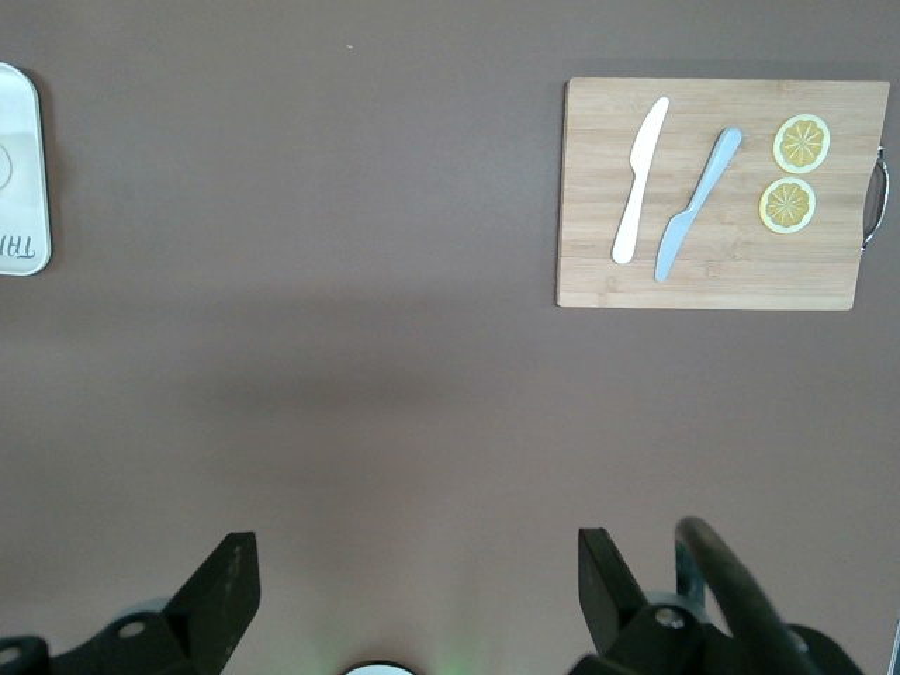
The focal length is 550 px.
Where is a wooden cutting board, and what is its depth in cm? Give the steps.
Position in the image: (733, 263)
Opposite edges: (561, 192), (865, 196)
Span in the image = sqrt((865 - 561)^2 + (196 - 192)^2) = 304 px
True span: about 32.5 cm
Depth = focal length * true span / span in the image = 550 * 32.5 / 304 = 58.8 cm
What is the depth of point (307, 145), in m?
0.583
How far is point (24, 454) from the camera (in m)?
0.656
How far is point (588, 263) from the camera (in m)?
0.592
